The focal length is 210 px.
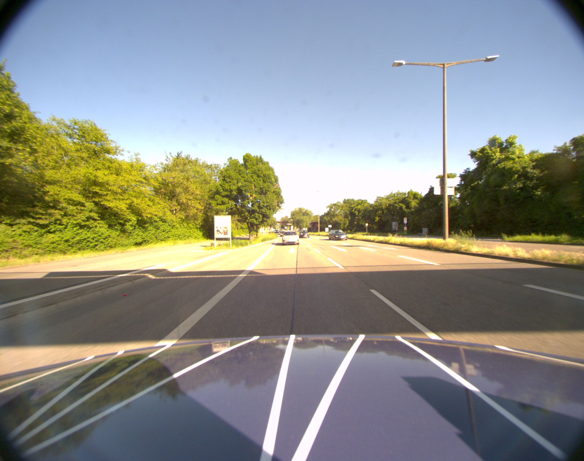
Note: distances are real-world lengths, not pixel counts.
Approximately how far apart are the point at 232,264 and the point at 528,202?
34014 mm

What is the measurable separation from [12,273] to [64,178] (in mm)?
6947

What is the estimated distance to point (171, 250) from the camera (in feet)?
56.1

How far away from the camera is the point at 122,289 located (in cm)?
607

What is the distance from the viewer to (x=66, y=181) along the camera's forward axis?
12492 mm

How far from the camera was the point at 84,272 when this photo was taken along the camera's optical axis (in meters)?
8.46

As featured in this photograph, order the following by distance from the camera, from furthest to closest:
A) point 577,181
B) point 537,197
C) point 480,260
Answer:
point 537,197
point 577,181
point 480,260

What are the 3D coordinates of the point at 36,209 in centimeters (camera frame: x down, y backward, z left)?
(-138, -1236, 1546)

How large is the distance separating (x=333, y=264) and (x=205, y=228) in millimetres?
27281

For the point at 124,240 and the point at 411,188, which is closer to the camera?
the point at 124,240

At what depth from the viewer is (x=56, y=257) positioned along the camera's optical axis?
36.0 feet

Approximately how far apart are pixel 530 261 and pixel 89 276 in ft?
55.6

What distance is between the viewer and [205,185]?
104 ft

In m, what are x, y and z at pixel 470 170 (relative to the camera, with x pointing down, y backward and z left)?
(-9.83, -32.29, -27.88)

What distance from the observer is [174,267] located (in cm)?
923

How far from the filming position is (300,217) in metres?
74.7

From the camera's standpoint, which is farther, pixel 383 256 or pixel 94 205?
pixel 94 205

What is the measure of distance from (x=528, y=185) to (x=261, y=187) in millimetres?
31117

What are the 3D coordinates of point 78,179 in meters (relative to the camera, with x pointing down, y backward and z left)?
(-3.47, -13.37, 14.00)

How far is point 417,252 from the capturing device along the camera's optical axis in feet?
41.0

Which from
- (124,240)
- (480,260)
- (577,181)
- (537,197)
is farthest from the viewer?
(537,197)

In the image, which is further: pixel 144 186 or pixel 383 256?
pixel 144 186

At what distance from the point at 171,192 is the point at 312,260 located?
21261 mm
